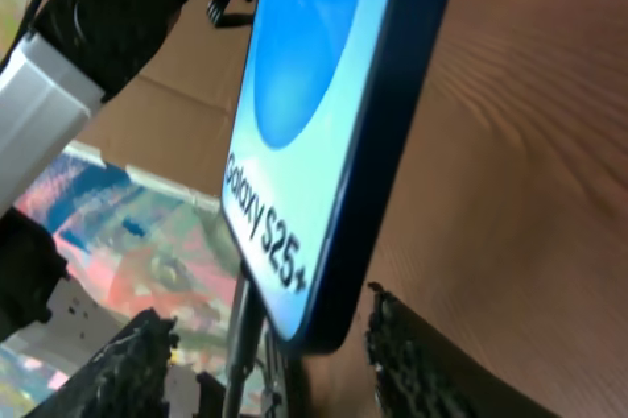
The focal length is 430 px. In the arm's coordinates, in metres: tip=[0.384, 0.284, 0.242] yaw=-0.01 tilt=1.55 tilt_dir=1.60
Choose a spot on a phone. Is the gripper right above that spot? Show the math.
Phone: pixel (335, 75)
Spot straight below the gripper: right of the picture
Error right in the picture ≈ 0.057 m, ignoring height (the point only appears left of the landing spot because of the viewpoint)
Error up in the picture ≈ 0.000 m
Picture right, in the arm's axes = (cos(yaw), sin(yaw)) = (cos(-0.01), sin(-0.01)) = (1.000, -0.010)
Picture up, in the arm's axes = (-sin(yaw), cos(yaw)) = (0.010, 1.000)
Move = error right × picture right + error up × picture up = 0.057 × (1.000, -0.010) + 0.000 × (0.010, 1.000) = (0.057, -0.001) m
Goal = tip + move = (0.384, 0.284) + (0.057, -0.001) = (0.441, 0.283) m
Distance to move = √(0.057² + (-0.001)²) = 0.057 m
Lined up (within 0.02 m)? 0.057 ≥ 0.02, so no
